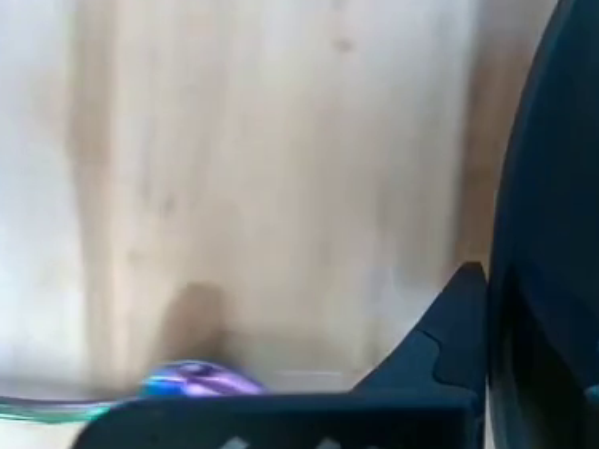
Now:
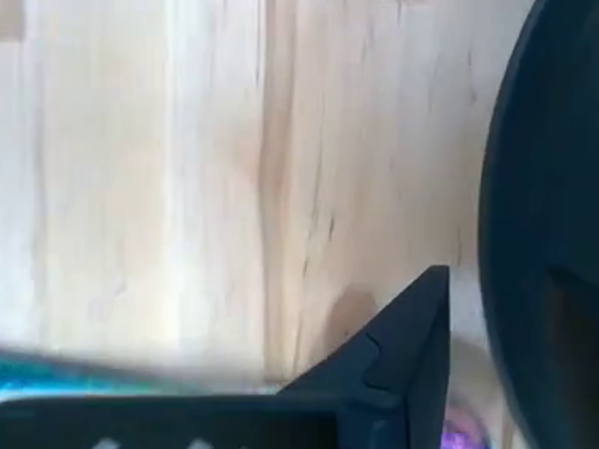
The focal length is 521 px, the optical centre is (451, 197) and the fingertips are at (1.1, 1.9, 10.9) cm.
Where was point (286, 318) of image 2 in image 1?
[115, 317]
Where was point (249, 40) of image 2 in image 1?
out of view
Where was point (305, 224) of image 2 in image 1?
[134, 203]
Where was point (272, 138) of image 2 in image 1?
[89, 92]
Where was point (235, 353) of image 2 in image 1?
[50, 359]
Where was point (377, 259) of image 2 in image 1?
[224, 249]
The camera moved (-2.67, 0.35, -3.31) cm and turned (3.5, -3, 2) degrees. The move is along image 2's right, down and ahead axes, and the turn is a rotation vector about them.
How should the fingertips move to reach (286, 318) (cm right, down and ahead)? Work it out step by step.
In image 1: (115, 317)
Lens distortion: small
Without the rotation = (115, 317) rotated by (-3.5, 3, -2) degrees = (152, 358)
Shift in x = 152 - 286 = -134 px
Pixels from centre = 152 - 451 = -299 px
Depth = (focal length · move right - pixels from centre · move ahead) / shift = (521 · (-2.67) - (-299) · (-3.31)) / (-134) = (-1391.07 - 989.69) / (-134) = -2380.76 / (-134) = 17.8 cm
Right of the camera = (x - centre x) · depth / focal length = (286 - 451) · 17.8 / 521 = -5.6 cm
Down from the camera = (y - centre y) · depth / focal length = (318 - 197) · 17.8 / 521 = 4.1 cm
From the fingertips = (right, down, depth) - fingertips = (-5.6, 4.1, 17.8) - (1.1, 1.9, 10.9) = (-6.7, 2.2, 6.9) cm
Is that point where the fingertips would close? no
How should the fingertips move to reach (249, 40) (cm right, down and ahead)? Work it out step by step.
In image 1: out of view, so can't triangulate
Depth by eye ≈ 16.5 cm
Right of the camera = (x - centre x) · depth / focal length = (249 - 451) · 16.5 / 521 = -6.4 cm
Down from the camera = (y - centre y) · depth / focal length = (40 - 197) · 16.5 / 521 = -5.0 cm
From the fingertips = (right, down, depth) - fingertips = (-6.4, -5.0, 16.5) - (1.1, 1.9, 10.9) = (-7.5, -6.9, 5.6) cm
Is that point where the fingertips would close? no
